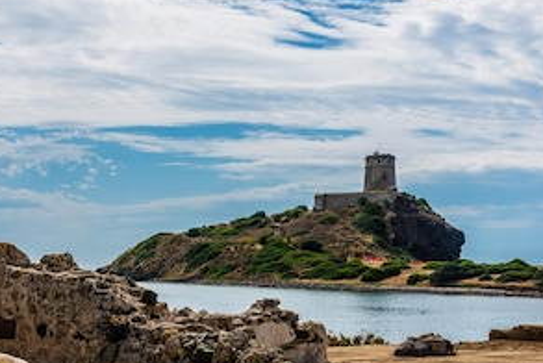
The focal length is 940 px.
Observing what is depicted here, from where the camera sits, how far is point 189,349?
37.6 feet

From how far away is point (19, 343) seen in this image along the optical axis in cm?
1292

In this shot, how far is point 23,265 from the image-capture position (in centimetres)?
1335

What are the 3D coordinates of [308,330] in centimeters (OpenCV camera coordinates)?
(80, 324, 2032)

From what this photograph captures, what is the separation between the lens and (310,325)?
20.6 m

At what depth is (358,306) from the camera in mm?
59959

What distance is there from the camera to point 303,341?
65.8 ft

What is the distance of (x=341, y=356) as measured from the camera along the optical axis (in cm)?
2273

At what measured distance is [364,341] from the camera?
1175 inches

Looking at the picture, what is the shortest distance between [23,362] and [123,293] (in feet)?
5.46

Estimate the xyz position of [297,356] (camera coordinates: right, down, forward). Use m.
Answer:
(0.55, 3.71, 19.79)

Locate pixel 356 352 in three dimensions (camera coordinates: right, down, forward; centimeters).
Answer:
(218, 439, 2402)

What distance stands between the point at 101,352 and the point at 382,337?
21556 mm

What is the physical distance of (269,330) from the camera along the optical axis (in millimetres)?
19255

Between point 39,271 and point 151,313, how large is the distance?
5.52 ft
